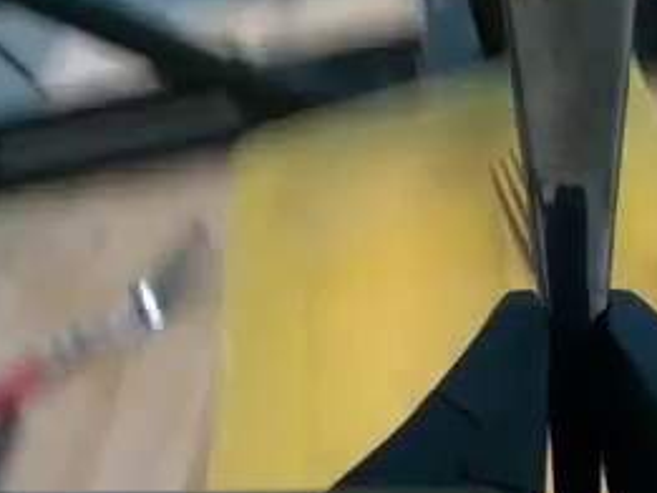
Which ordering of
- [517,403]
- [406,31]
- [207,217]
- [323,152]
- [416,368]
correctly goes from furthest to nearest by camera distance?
[406,31] → [207,217] → [323,152] → [416,368] → [517,403]

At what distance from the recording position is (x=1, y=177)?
1.782ft

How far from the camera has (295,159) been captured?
1.258ft

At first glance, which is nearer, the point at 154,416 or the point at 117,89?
the point at 154,416

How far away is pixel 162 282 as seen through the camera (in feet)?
1.451

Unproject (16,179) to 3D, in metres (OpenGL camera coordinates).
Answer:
(-0.184, 0.042, -0.542)

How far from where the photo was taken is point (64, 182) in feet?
1.769

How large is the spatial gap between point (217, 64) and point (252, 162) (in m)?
0.100

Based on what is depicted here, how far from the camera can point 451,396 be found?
0.243 ft

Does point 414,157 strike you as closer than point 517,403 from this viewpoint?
No

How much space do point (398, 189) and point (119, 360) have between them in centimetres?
15.5

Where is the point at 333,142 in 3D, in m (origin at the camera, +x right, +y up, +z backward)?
(0.004, 0.048, -0.378)

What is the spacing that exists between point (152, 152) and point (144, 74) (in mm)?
70

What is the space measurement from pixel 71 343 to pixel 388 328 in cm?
16.4

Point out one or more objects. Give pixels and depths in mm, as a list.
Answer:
- dark fork (567,3): 85 mm

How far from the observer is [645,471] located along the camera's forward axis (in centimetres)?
7.6

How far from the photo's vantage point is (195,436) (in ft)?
1.229

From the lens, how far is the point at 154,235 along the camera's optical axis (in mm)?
478
